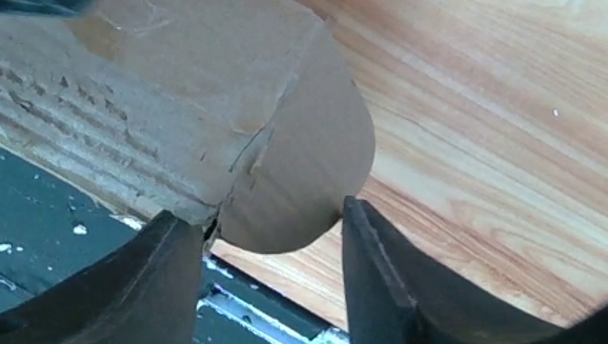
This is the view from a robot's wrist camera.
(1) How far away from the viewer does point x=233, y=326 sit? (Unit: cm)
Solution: 28.2 centimetres
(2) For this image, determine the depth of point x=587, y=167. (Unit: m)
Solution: 0.248 metres
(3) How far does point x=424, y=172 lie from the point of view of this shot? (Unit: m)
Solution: 0.254 metres
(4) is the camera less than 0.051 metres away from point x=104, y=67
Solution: No
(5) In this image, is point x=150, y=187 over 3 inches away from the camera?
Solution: Yes
